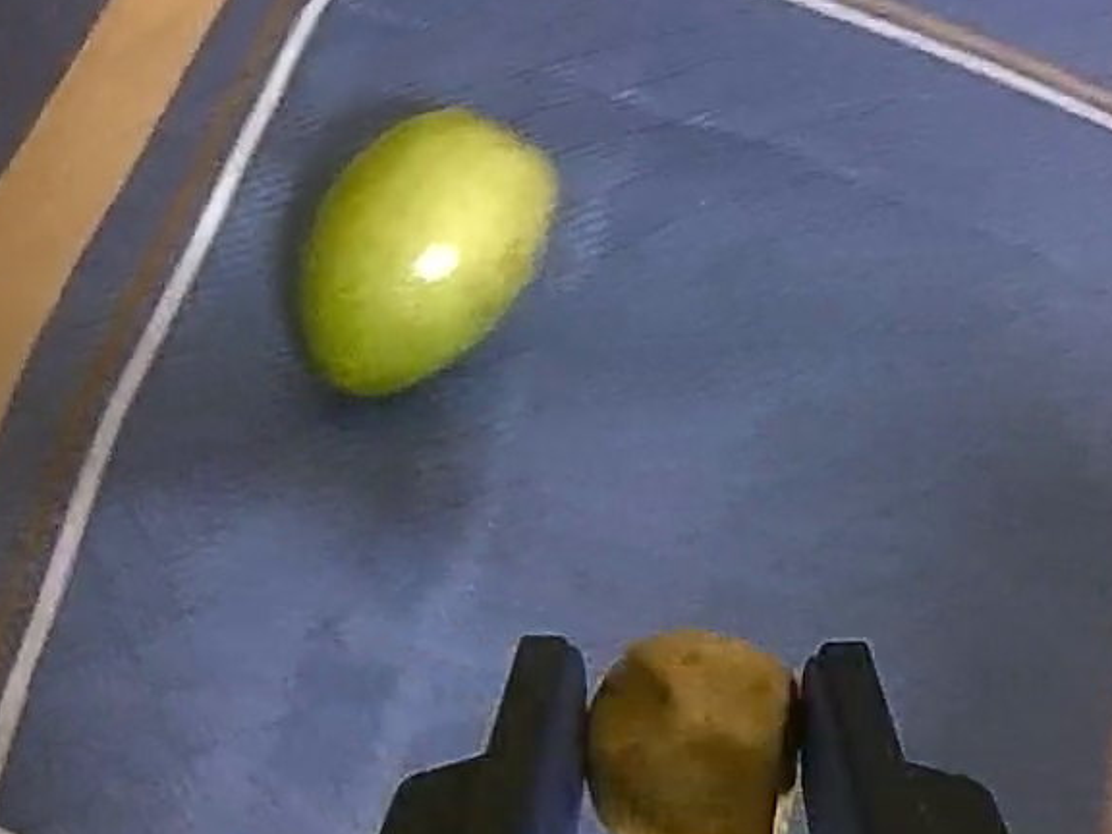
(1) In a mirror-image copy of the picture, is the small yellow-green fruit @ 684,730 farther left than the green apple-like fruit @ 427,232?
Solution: yes
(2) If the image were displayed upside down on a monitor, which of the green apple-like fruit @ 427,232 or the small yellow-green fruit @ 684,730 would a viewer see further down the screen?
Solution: the green apple-like fruit
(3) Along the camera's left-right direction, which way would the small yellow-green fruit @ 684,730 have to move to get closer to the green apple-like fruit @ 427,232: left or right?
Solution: left
